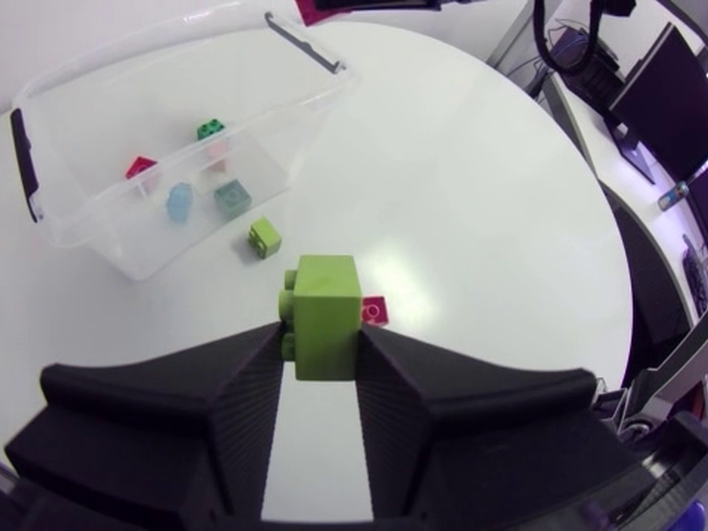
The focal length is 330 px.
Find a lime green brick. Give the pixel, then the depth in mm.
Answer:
(325, 313), 95 mm

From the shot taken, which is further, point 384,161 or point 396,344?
point 384,161

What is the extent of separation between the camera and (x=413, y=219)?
0.445 metres

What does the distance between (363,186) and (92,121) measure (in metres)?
0.344

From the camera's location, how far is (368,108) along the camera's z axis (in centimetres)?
50.7

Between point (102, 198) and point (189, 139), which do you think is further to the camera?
point (189, 139)

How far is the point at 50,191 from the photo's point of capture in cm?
15.9

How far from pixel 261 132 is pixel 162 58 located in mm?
178

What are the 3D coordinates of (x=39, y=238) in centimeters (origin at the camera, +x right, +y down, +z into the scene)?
(-37.3, -2.4, 26.6)

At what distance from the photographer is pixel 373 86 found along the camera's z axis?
0.539m

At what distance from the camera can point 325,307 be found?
9.4 cm

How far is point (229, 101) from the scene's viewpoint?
377 millimetres

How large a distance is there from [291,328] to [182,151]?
0.150 m

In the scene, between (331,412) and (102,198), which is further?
(331,412)

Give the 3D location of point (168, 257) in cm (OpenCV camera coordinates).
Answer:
(-19.1, -0.6, 30.9)

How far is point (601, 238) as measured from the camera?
2.023 feet

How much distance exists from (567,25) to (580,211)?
96.7 centimetres

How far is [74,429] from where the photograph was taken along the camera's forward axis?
34 mm
